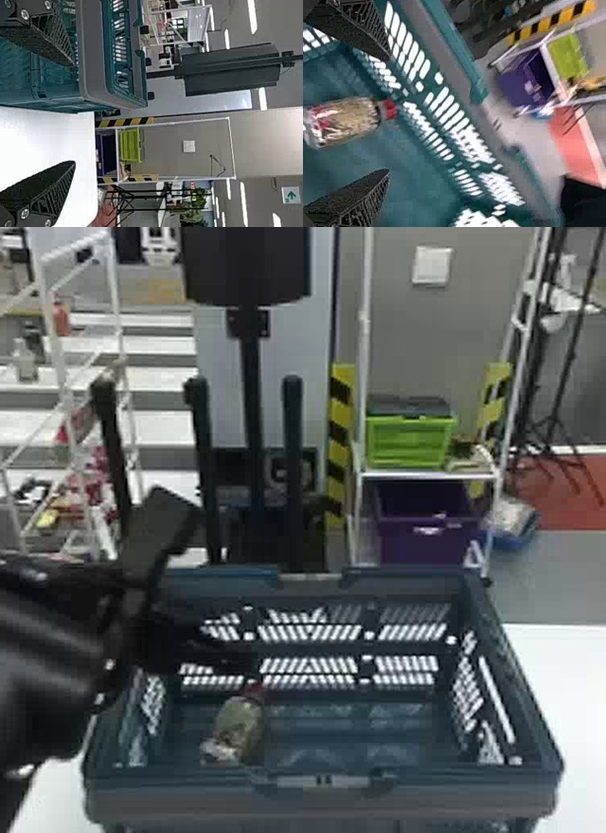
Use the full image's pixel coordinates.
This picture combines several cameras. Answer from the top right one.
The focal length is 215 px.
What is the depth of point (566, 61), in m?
1.606
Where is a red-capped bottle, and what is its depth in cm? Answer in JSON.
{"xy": [346, 120], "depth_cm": 31.5}
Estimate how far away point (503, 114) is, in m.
2.125
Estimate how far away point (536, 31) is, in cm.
191.6
